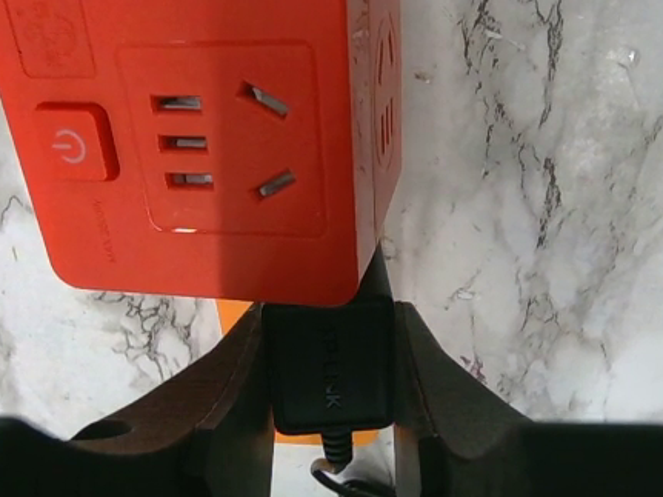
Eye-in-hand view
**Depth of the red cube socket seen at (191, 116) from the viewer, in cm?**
About 9.3cm.

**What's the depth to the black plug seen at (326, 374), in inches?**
About 4.9in.

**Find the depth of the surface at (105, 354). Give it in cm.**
About 25.1cm.

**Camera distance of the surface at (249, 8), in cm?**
About 8.3cm.

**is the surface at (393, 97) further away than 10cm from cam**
Yes.

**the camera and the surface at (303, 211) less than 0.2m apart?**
Yes.

